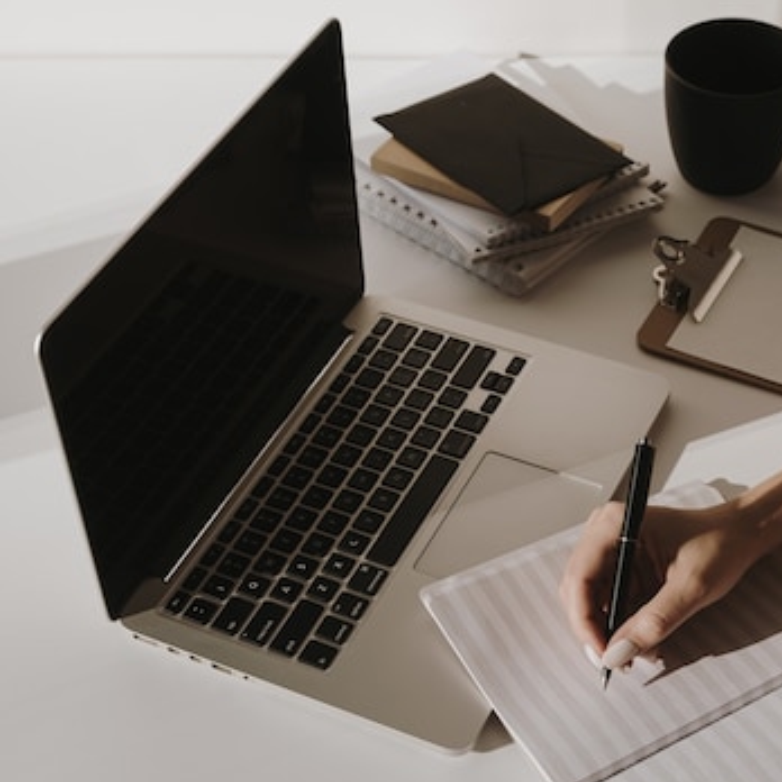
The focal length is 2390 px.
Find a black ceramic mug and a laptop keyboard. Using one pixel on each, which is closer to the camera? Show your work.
Black ceramic mug: at (738, 99), depth ≈ 142.2 cm
Laptop keyboard: at (347, 495), depth ≈ 127.4 cm
Comparison: 127.4 < 142.2
Closer: laptop keyboard
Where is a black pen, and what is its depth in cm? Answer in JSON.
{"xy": [630, 538], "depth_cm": 118.7}
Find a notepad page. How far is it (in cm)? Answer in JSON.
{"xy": [634, 702], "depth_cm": 117.1}
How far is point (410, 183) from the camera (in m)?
1.446
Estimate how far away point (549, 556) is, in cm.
123.6
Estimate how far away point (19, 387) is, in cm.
136.7
